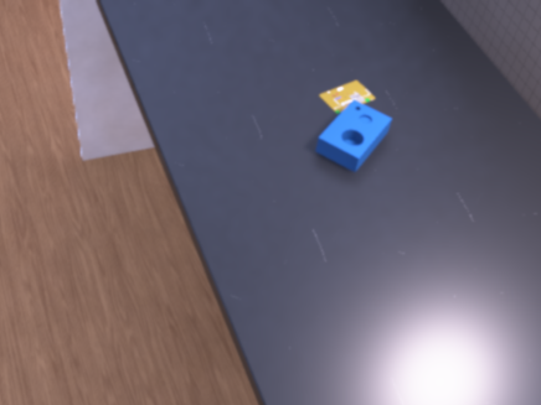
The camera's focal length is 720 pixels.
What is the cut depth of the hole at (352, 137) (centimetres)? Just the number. 2.4
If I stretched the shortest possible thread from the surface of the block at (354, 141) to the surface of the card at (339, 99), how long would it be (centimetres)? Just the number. 0.8
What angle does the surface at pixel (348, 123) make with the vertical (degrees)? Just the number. 89
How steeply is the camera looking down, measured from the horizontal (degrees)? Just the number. 49
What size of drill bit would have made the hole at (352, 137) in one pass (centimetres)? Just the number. 3.7
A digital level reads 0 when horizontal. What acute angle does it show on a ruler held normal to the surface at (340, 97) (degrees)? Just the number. 90
